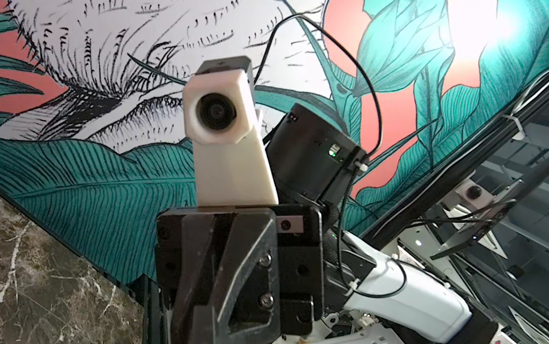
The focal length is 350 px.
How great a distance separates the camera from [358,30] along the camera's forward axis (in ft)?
2.069

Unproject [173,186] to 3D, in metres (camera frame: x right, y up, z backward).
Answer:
(-0.187, -0.025, -0.612)

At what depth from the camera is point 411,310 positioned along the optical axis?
390mm

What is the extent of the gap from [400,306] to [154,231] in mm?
428

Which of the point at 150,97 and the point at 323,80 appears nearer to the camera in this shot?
the point at 150,97

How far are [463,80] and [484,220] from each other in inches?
9.70

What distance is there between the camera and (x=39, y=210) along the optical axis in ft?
1.779

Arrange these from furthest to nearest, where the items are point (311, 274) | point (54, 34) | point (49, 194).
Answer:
point (49, 194), point (54, 34), point (311, 274)

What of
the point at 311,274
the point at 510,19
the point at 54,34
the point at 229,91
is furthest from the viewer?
the point at 510,19

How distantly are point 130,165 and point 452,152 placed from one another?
63.1 centimetres

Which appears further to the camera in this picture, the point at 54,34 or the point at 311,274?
the point at 54,34

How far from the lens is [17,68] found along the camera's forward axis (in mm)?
473

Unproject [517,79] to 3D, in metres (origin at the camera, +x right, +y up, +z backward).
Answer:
(0.437, 0.158, -0.774)

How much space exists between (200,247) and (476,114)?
744mm

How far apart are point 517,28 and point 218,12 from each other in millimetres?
536

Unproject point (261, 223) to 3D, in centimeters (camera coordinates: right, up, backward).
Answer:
(-0.8, -2.5, -18.3)

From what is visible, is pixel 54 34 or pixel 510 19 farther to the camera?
pixel 510 19

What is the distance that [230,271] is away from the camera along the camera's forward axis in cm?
15.4

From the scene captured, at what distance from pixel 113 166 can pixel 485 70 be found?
2.276 ft

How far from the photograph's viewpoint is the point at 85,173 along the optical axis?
55.3cm

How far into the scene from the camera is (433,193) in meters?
0.783

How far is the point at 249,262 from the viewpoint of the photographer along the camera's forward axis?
0.164m

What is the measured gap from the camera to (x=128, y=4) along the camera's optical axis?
503 millimetres
